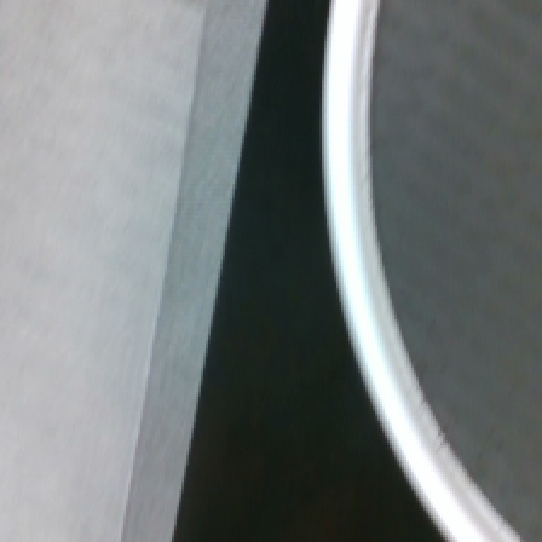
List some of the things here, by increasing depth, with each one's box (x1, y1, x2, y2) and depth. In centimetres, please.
1. gray fabric panel: [373, 0, 542, 542]; 23.3 cm
2. gray fabric panel: [123, 0, 266, 542]; 42.4 cm
3. gray fabric panel: [0, 0, 203, 542]; 44.6 cm

